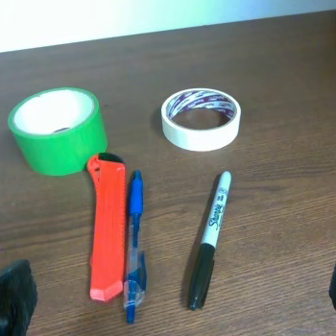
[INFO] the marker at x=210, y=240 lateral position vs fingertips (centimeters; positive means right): +1.9
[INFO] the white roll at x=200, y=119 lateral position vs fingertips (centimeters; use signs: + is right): +1.7
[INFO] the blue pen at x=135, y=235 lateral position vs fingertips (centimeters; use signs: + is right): -4.3
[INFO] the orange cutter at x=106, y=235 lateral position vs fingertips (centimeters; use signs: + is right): -6.5
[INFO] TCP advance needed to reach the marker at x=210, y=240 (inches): 5.1
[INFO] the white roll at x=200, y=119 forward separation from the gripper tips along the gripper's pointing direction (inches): 11.9
